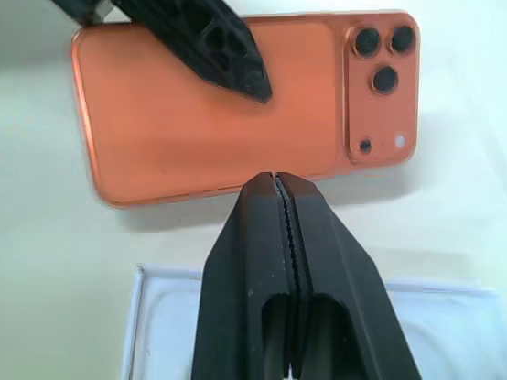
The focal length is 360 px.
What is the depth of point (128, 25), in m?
0.14
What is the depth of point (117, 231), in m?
0.17
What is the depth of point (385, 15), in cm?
17.0
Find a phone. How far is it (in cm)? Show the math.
Position in the image: (363, 118)
Edge pixels: (81, 116), (416, 100)
Apparent size = sqrt((416 - 81)**2 + (116 - 100)**2) = 335 px
True size ~ 16.0 cm
Distance = focal length * true size / apparent size = 360 * 16.0 / 335 = 17.2 cm
